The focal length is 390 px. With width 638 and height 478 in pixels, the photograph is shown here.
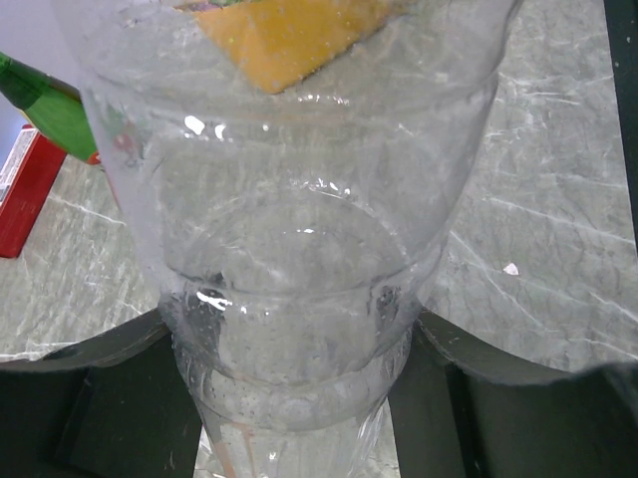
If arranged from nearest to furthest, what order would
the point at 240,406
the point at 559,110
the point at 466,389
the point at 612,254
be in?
the point at 466,389, the point at 240,406, the point at 612,254, the point at 559,110

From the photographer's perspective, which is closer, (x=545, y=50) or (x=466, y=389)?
(x=466, y=389)

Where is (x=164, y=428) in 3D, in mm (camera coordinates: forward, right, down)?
(91, -36, 44)

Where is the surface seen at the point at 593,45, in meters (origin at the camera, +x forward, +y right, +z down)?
(0.315, 0.225, -0.160)

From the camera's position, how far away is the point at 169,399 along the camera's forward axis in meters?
0.095

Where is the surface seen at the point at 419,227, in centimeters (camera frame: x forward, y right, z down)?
(28.8, 7.5, -1.0)

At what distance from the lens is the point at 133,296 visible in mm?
395

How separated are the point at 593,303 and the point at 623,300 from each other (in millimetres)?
16

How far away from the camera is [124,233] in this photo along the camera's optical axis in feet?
1.441

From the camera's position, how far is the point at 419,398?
91mm

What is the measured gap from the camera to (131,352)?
0.260ft

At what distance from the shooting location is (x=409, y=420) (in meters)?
0.101

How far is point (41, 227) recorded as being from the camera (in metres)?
0.506

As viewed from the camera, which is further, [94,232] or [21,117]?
[21,117]

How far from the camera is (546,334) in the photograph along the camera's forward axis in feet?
0.811

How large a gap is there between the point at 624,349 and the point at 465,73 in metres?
0.232

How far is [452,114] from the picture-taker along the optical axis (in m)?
0.313

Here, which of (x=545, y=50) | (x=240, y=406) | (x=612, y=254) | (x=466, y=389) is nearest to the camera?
(x=466, y=389)

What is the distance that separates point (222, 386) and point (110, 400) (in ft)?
0.103

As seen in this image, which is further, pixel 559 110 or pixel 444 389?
pixel 559 110

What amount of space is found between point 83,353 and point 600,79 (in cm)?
38.0

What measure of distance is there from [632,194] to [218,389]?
11.74 inches

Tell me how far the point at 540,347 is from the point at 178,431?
230 millimetres
